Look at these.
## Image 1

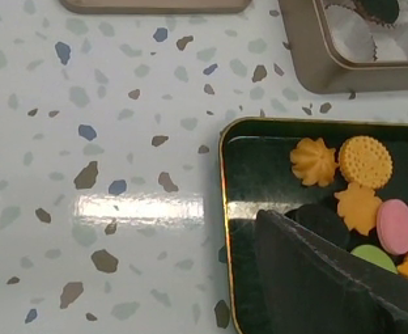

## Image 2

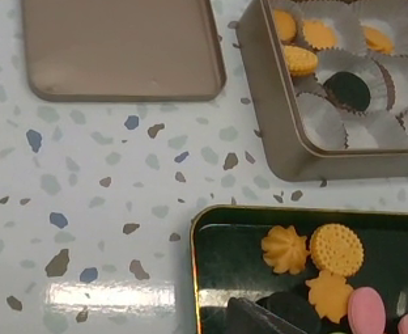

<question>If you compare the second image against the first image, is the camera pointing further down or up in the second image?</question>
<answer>Up.</answer>
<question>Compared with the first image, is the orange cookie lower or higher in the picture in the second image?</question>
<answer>Lower.</answer>
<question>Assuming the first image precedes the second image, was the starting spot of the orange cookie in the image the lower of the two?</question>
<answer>No.</answer>
